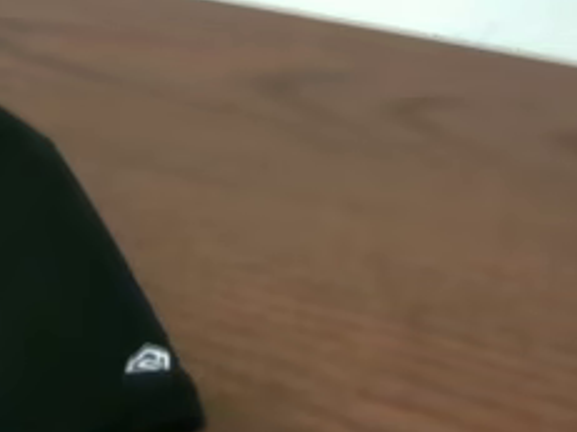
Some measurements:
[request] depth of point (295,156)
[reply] About 0.470 m.
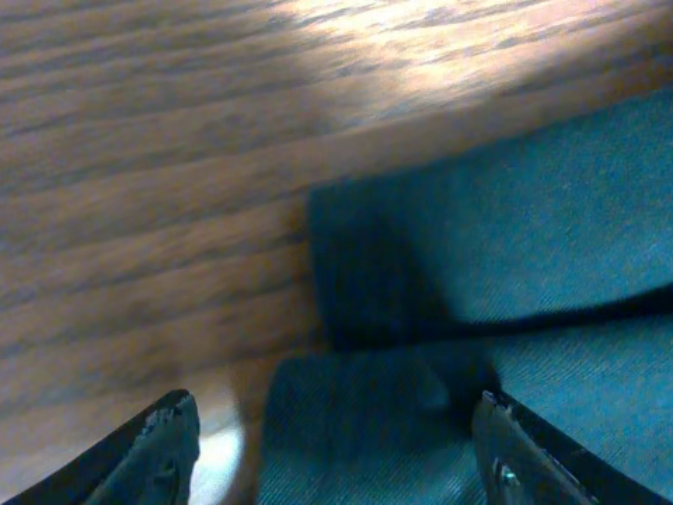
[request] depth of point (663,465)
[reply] About 0.103 m.
